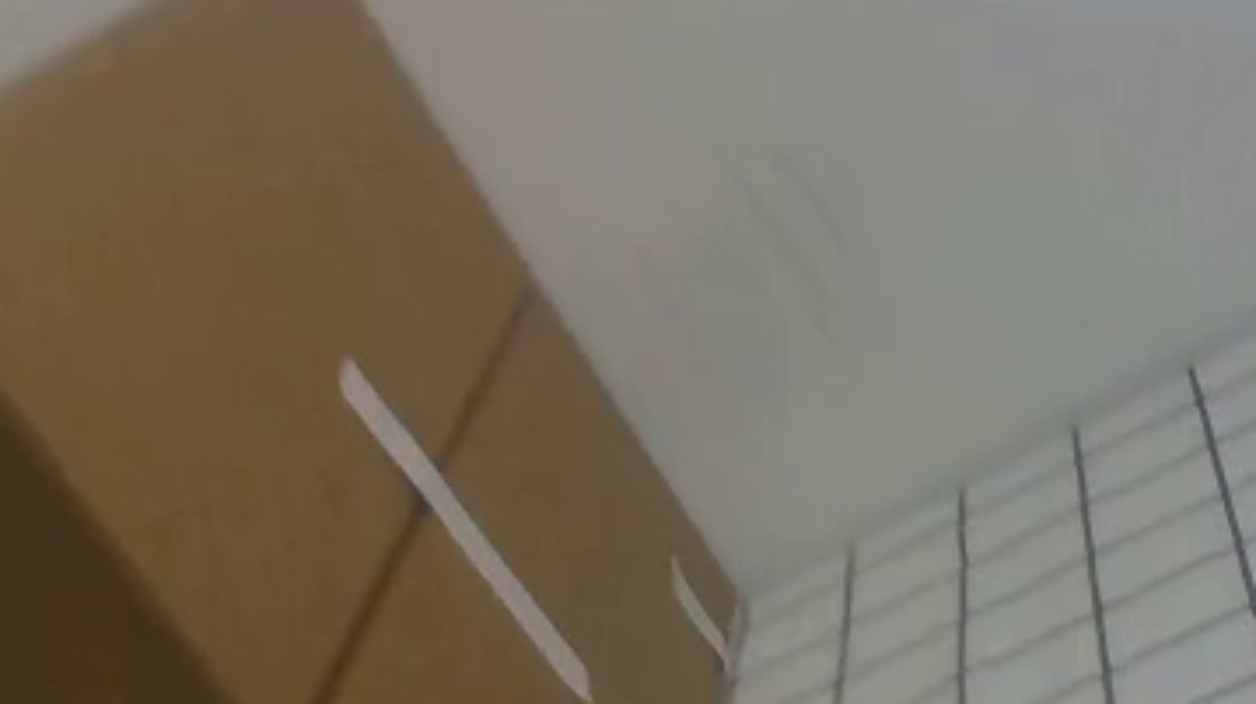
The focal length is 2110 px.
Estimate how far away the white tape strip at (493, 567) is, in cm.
62.4
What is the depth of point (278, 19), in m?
0.655
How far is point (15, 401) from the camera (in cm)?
42.4
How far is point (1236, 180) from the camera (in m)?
0.755
